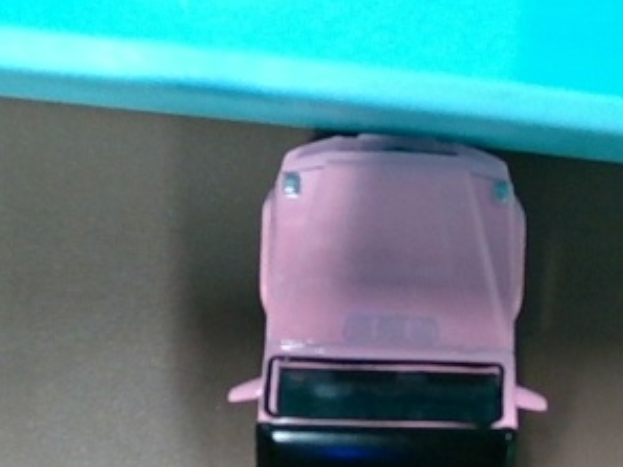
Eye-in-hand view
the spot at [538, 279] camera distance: 18.3 centimetres
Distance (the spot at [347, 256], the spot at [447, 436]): 3.7 centimetres
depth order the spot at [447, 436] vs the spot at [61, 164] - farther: The spot at [61, 164]
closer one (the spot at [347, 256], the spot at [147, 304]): The spot at [347, 256]
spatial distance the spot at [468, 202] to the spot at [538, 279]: 4.6 centimetres
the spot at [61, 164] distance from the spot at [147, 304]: 3.5 centimetres
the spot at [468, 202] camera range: 14.7 centimetres
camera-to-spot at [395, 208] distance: 14.8 centimetres
